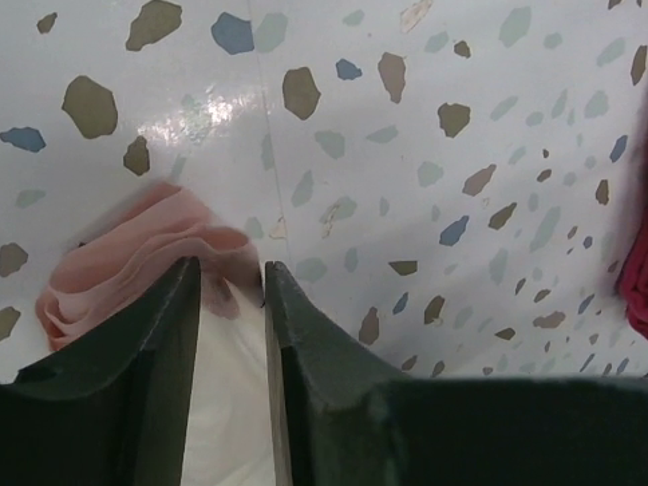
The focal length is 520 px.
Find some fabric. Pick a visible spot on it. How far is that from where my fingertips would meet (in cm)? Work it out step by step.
Where the fingertips would meet: pixel (231, 270), depth ≈ 14.8 cm
Fabric: pixel (101, 276), depth ≈ 16.0 cm
Ahead = object depth − fingertip depth = 16.0 − 14.8 = 1.2 cm
Right of the fingertips ≈ -4.1 cm
Down from the fingertips ≈ 0.4 cm
Straight-line distance = √(ahead² + right² + down²) = √(1.2² + (-4.1)² + 0.4²) = 4.3 cm
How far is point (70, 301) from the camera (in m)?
0.155
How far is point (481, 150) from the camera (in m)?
0.235
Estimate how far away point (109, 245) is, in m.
0.163
